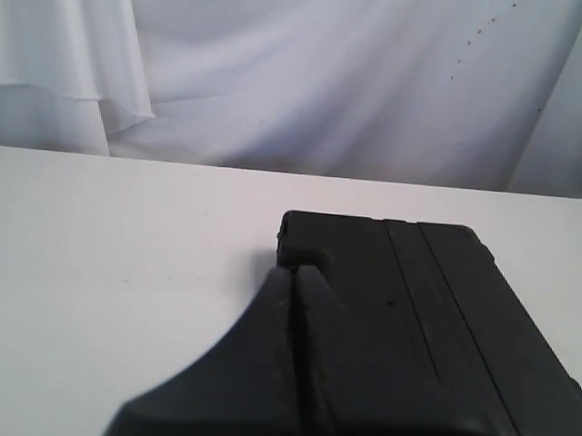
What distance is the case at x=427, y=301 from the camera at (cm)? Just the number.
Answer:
38.1
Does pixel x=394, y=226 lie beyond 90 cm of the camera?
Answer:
Nope.
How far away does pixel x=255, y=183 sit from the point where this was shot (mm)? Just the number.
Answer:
684
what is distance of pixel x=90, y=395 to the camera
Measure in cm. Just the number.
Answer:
34.0
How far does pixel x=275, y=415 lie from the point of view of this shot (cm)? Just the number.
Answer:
5.3
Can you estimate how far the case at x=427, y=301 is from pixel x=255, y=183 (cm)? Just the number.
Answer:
36.4
